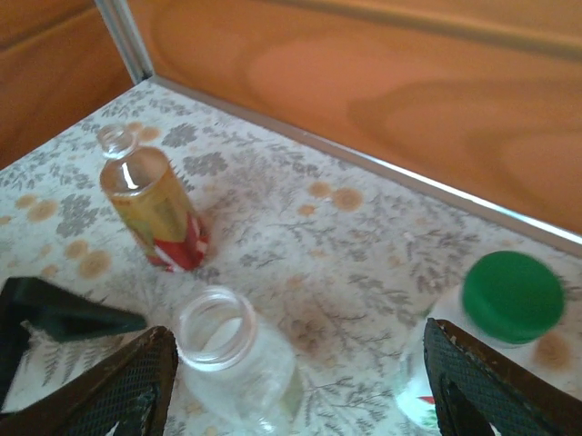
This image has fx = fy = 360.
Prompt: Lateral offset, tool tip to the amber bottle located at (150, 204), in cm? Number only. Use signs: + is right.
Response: -13.4

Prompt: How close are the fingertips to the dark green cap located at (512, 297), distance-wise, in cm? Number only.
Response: 11.3

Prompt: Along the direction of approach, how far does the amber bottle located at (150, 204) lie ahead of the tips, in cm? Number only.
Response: 22.6

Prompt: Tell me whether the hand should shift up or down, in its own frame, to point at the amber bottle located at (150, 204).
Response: down

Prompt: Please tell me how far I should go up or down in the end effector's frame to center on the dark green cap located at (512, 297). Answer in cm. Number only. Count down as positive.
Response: 2.8

